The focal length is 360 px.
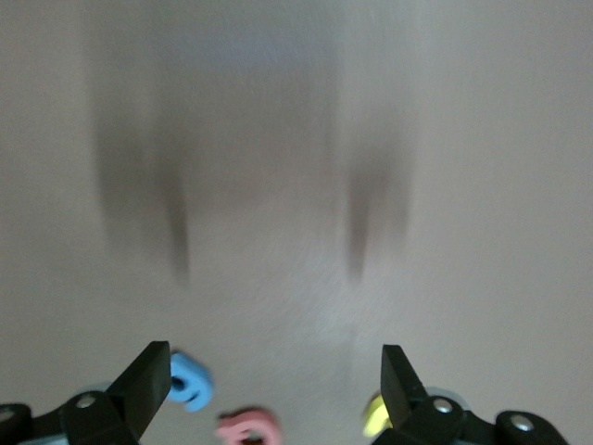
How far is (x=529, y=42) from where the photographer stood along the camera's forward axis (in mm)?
166

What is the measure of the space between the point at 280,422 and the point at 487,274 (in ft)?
0.499

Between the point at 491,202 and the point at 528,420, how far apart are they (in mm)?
119

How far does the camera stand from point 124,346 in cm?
20.9

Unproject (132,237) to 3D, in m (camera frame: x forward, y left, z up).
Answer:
(0.192, 0.089, -0.006)

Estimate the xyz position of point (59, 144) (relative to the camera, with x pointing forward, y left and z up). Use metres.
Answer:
(0.179, 0.121, 0.041)

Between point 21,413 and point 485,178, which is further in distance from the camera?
point 485,178

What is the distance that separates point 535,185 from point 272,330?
0.527 ft

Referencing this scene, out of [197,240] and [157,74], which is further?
[197,240]

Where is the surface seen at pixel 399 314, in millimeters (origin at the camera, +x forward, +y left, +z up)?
(203, -57, -50)

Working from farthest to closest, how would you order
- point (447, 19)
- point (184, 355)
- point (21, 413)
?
point (184, 355), point (447, 19), point (21, 413)

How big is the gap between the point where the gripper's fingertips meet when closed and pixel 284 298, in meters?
0.043

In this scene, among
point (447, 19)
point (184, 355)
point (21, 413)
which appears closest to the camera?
point (21, 413)

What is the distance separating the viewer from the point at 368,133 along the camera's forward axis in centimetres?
17.8

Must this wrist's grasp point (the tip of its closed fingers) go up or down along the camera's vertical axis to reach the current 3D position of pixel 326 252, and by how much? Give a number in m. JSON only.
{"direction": "up", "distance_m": 0.048}

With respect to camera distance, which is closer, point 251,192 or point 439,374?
point 251,192

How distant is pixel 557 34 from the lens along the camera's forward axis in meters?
0.166

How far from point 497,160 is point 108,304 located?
22.3cm

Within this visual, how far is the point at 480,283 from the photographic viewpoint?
0.198 m

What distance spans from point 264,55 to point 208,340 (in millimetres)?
156

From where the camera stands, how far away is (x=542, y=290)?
0.199 m

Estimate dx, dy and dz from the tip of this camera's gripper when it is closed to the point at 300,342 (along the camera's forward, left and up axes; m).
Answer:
(0.044, -0.011, -0.005)

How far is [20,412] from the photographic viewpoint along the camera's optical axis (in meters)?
0.102

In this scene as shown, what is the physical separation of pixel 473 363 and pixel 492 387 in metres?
0.022

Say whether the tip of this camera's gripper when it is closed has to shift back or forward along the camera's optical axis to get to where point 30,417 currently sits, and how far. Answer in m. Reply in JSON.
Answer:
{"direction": "back", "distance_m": 0.060}

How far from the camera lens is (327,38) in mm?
166

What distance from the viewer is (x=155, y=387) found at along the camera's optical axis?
136 millimetres
